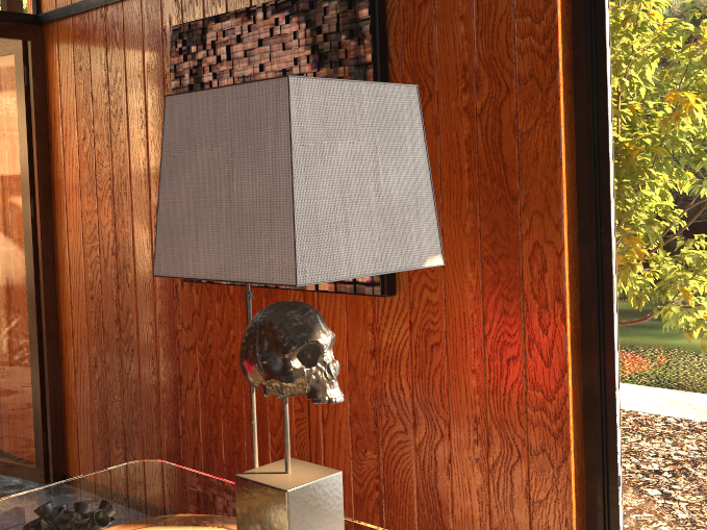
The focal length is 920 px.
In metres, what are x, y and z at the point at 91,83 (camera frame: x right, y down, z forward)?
(-1.02, -0.71, 3.52)

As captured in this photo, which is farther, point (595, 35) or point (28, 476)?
point (28, 476)

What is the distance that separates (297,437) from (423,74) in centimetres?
119

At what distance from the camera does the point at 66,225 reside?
3728 mm

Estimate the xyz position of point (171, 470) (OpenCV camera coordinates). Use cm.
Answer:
(-38, 43, 195)

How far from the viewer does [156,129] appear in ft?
10.7

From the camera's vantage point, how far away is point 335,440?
9.14ft

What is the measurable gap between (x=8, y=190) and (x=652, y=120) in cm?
277

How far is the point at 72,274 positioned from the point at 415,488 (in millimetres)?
1830

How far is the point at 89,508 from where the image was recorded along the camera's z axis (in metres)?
1.25

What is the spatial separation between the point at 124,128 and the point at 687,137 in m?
2.08

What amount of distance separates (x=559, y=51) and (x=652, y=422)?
35.0 inches

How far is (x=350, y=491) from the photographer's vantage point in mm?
2766

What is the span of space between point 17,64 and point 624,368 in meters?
2.77

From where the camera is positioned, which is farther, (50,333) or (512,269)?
(50,333)

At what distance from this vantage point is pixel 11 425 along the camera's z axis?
4.00 m

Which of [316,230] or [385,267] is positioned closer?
[316,230]

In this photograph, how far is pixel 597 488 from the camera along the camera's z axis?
7.52 ft

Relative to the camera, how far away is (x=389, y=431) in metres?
2.64

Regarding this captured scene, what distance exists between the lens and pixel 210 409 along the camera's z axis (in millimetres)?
3182

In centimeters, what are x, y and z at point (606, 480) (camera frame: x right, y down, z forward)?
(60, 52, 228)

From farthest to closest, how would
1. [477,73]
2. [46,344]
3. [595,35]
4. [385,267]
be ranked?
[46,344] → [477,73] → [595,35] → [385,267]

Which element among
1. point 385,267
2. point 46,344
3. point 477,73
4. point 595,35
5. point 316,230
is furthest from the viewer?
point 46,344
